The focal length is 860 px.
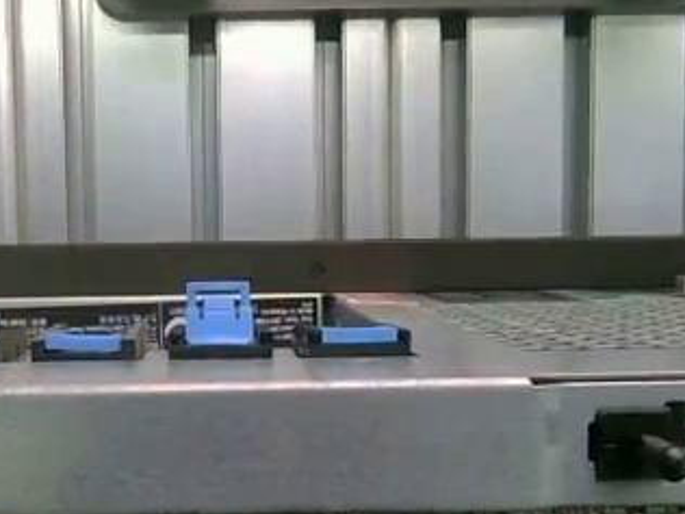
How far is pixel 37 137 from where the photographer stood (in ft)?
0.854

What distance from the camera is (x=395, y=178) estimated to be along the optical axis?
0.913ft

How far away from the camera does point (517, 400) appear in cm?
10.9

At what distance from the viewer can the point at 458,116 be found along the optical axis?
28.3 cm

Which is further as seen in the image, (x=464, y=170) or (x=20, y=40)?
(x=464, y=170)

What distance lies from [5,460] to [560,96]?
9.07 inches

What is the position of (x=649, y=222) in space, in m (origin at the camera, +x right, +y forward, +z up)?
(0.098, 0.291, 0.011)

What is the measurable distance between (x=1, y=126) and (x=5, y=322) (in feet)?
0.206

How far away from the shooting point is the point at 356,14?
0.896 feet

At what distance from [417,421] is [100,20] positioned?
7.92 inches

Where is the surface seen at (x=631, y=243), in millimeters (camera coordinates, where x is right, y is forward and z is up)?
(87, 273, 4)

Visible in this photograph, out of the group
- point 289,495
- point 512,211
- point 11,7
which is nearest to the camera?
point 289,495

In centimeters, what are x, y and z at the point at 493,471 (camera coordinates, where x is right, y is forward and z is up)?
(1.8, 10.8, -2.7)

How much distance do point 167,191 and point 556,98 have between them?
127mm

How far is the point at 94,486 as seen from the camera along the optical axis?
0.330ft

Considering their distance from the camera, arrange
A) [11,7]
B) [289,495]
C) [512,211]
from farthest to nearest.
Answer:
[512,211] → [11,7] → [289,495]

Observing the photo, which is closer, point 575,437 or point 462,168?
point 575,437

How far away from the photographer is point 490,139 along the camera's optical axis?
0.283 metres

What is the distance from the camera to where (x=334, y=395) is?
105 millimetres

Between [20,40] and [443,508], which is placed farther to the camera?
[20,40]

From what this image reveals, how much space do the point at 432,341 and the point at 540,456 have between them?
40 millimetres

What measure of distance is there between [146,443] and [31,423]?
1.4cm

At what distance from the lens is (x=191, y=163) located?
0.880 ft
